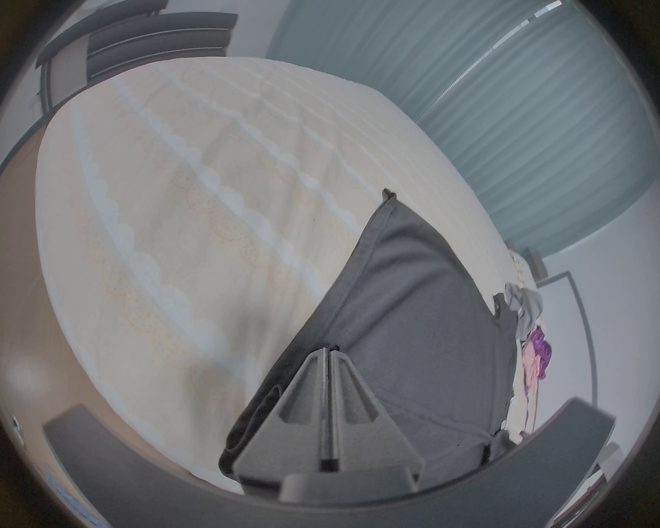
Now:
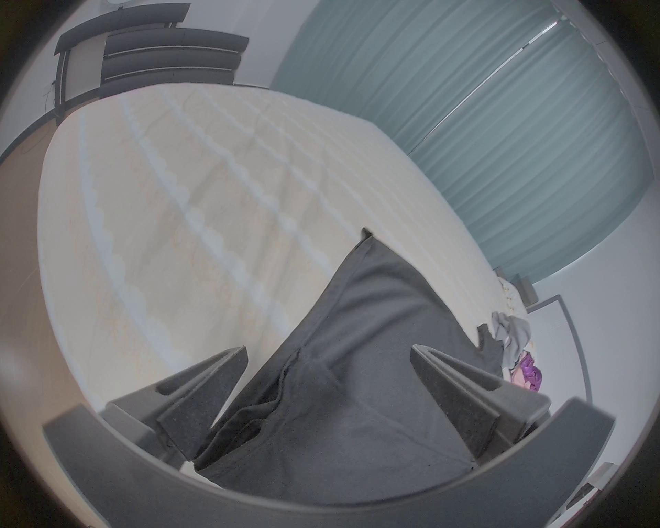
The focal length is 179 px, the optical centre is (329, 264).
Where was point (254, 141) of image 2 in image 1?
[263, 104]
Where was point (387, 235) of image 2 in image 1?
[407, 198]
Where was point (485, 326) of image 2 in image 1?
[501, 295]
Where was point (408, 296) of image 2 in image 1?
[433, 260]
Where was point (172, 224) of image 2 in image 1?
[184, 185]
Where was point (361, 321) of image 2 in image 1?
[393, 281]
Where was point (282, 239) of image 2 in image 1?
[306, 197]
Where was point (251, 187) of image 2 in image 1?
[266, 146]
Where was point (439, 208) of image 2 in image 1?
[451, 175]
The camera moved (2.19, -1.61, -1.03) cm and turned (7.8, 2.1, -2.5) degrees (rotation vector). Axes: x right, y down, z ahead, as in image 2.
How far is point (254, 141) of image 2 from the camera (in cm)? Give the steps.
In image 1: (263, 104)
Lens distortion: too large to triangulate
Estimated depth ~ 22.4 cm
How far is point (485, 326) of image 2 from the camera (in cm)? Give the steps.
In image 1: (501, 295)
Lens distortion: too large to triangulate
Estimated depth ~ 34.8 cm
